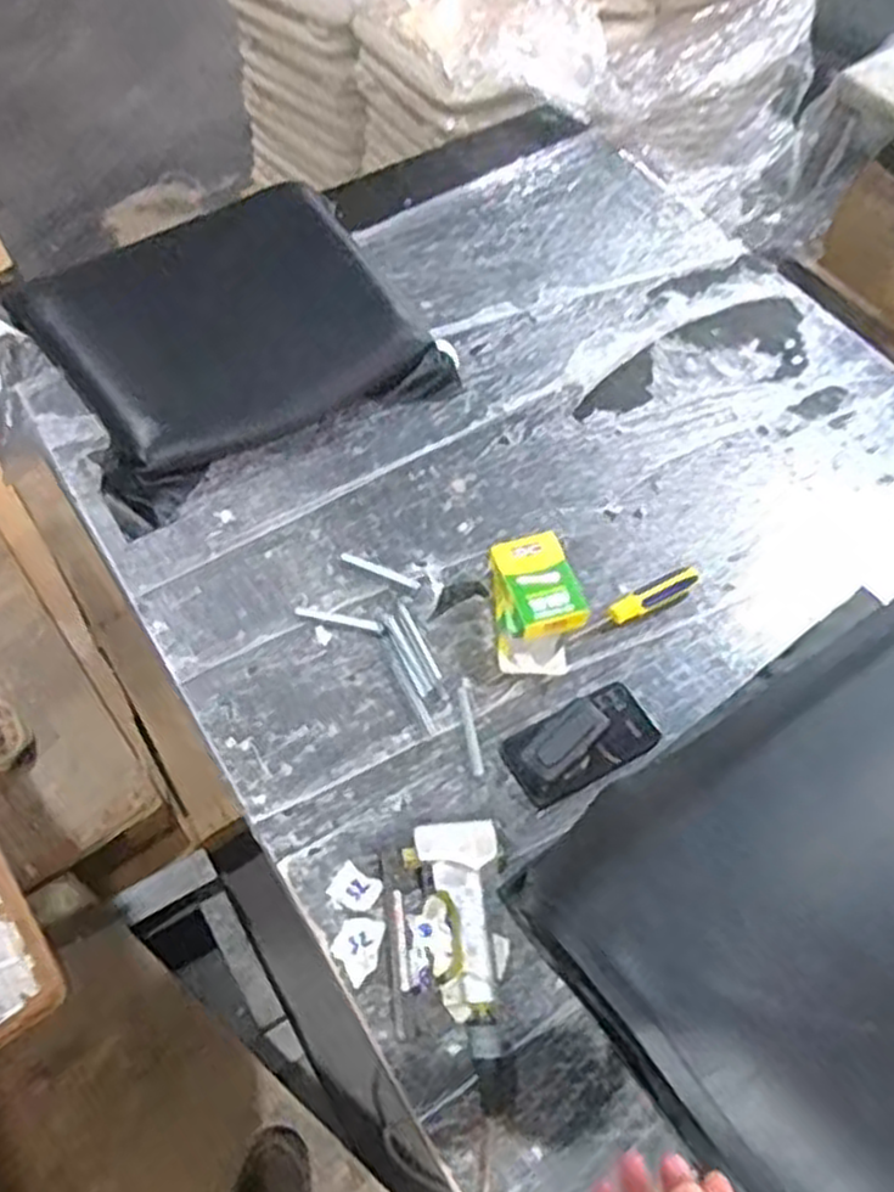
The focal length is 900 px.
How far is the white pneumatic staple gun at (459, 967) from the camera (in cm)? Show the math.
Edges: (468, 820), (489, 1117)
Actual size ≈ 28.4 cm
Apparent size = √((489 − 468)² + (1117 − 820)²) = 298 px
Distance = focal length × actual size / apparent size = 900 × 28.4 / 298 = 85.8 cm
